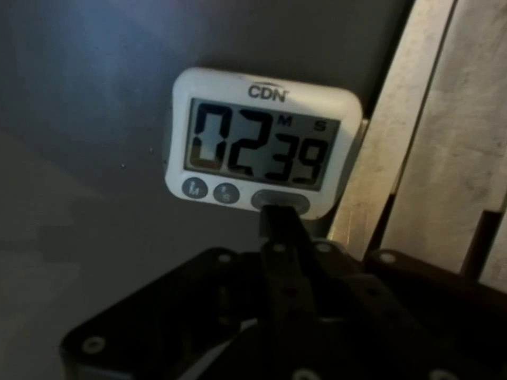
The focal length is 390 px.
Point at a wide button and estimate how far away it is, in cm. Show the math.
Pixel: (268, 197)
Endpoints: (251, 198), (309, 205)
Apparent size = sqrt((309 - 251)**2 + (205 - 198)**2) = 58 px
Real size ~ 2.7 cm
Distance = focal length * real size / apparent size = 390 * 2.7 / 58 = 18.2 cm
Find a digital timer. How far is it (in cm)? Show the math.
Pixel: (263, 132)
Endpoints: (171, 129), (346, 157)
Apparent size = sqrt((346 - 171)**2 + (157 - 129)**2) = 177 px
Real size ~ 7.7 cm
Distance = focal length * real size / apparent size = 390 * 7.7 / 177 = 17.0 cm
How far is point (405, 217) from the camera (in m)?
0.192
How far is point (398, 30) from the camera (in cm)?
16.2
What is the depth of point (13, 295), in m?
0.264
